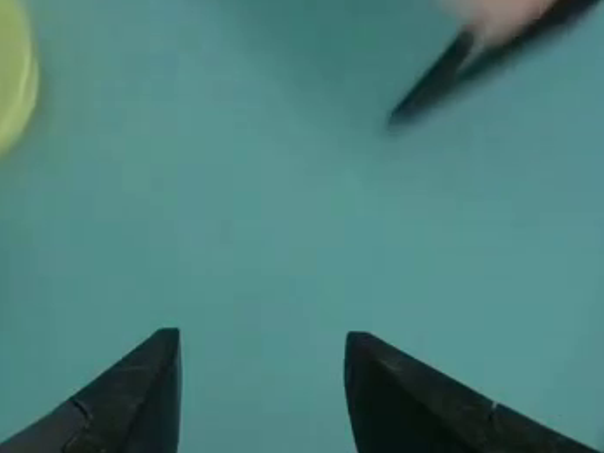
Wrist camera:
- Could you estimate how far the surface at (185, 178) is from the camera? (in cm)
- From where the picture was taken, the surface at (185, 178) is about 34.7 cm away.
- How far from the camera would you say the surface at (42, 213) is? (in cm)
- In camera coordinates, the surface at (42, 213) has a depth of 33.3 cm.
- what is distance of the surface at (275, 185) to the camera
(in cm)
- Looking through the camera, the surface at (275, 185) is about 35.6 cm away.
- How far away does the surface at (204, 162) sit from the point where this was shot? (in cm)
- The distance between the lens and the surface at (204, 162) is 34.8 cm.
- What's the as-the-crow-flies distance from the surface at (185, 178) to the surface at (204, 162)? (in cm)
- As the crow flies, the surface at (185, 178) to the surface at (204, 162) is 1.6 cm.
